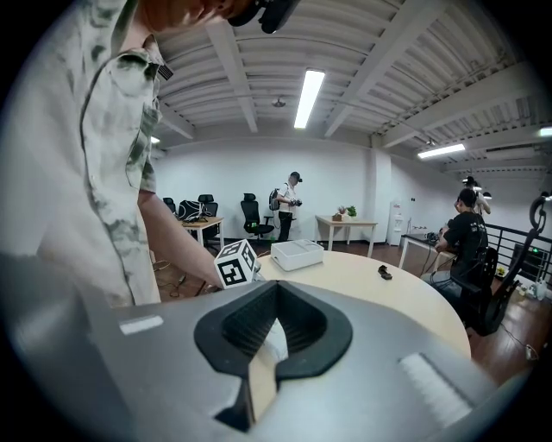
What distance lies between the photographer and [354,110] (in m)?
1.91

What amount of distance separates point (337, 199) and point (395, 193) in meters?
1.83

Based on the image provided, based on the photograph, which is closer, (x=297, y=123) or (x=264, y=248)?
(x=297, y=123)

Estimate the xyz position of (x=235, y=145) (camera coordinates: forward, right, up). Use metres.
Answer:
(2.828, -1.022, 1.752)

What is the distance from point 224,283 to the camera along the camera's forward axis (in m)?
0.23

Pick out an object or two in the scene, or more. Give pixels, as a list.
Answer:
- white box (297, 255)

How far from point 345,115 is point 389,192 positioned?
2176 mm

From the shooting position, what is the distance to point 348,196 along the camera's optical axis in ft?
9.81

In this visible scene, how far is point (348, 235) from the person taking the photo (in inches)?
122.53

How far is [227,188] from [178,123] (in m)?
1.89

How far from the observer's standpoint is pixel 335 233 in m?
3.14

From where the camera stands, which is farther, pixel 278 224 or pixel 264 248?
pixel 278 224

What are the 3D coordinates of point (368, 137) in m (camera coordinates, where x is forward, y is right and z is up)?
(2.681, 2.384, 2.105)

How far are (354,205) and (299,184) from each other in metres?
1.49

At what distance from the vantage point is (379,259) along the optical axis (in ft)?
7.16

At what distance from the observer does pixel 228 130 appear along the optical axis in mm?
2657

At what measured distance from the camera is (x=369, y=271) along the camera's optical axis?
590 millimetres
